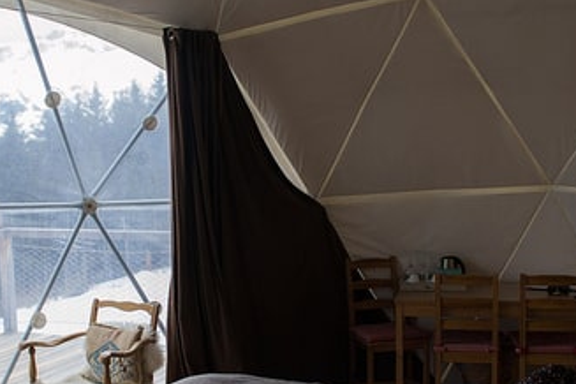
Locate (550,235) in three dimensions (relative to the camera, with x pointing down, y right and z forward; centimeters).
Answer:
(28, 166, 561)

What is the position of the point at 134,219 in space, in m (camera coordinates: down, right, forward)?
(0.18, -1.02, 5.60)

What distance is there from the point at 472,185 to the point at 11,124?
293 centimetres

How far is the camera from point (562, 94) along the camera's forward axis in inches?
201

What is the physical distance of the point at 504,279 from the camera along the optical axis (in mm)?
5787

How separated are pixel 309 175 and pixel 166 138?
0.99 meters

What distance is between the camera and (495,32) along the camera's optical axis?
4.99 meters

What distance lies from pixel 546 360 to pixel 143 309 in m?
2.38

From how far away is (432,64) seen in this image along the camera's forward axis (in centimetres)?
523

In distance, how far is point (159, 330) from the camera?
19.0 feet

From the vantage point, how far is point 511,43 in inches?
197

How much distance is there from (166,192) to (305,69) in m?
1.25

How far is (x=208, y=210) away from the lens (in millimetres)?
5267

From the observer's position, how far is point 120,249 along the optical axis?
18.2ft

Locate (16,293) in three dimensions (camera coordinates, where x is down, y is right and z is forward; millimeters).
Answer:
(613, -1644, 5040)

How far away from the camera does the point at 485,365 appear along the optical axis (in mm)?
5804

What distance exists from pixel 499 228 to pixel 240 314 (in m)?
1.79

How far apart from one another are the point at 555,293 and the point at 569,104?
1.14m
